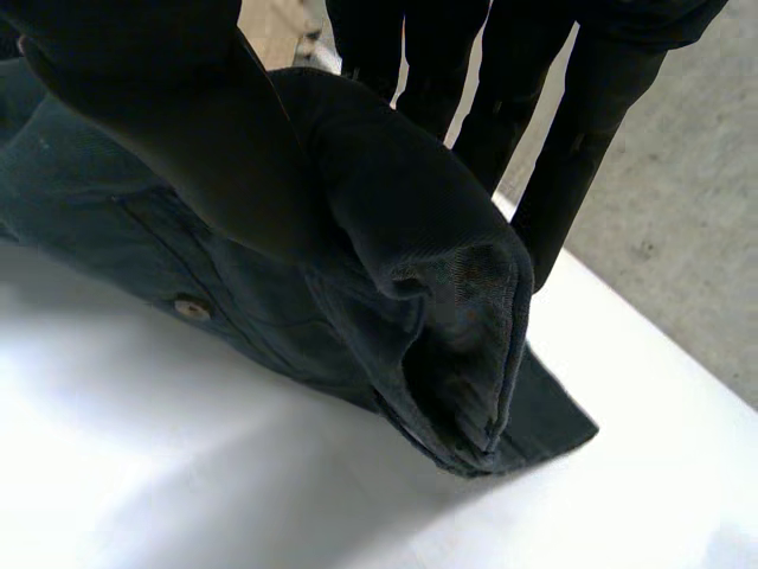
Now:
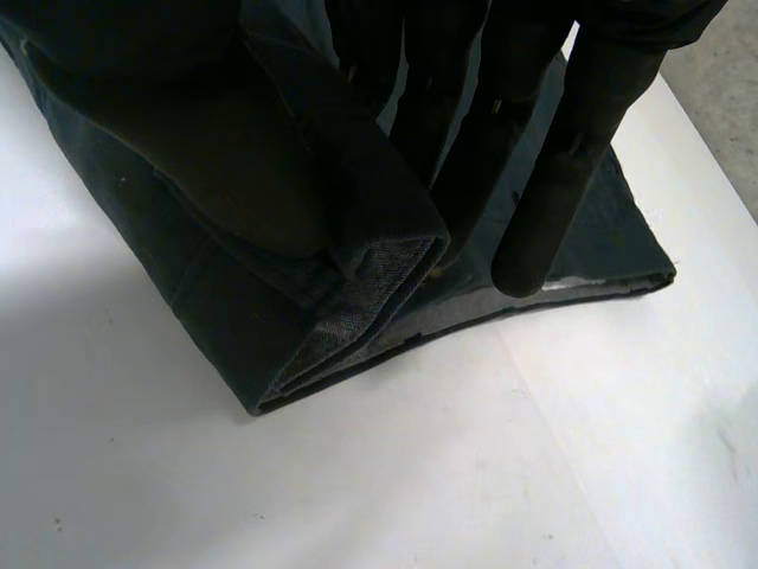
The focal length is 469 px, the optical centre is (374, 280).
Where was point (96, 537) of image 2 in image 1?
out of view
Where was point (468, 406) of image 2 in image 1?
out of view
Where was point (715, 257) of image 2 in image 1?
[639, 396]
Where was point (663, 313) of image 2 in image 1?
[602, 486]
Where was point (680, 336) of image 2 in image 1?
[625, 504]
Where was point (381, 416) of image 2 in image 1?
out of view
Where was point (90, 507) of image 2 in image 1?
out of view
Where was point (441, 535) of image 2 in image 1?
out of view
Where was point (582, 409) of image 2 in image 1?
out of view
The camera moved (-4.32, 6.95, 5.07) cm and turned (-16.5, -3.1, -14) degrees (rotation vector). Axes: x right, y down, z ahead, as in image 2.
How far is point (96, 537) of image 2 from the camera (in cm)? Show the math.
Same point in image 1: out of view, so can't triangulate
Depth by eye ≈ 12.2 cm
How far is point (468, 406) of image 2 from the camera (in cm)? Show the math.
Same point in image 1: out of view, so can't triangulate
Depth by eye ≈ 20.2 cm
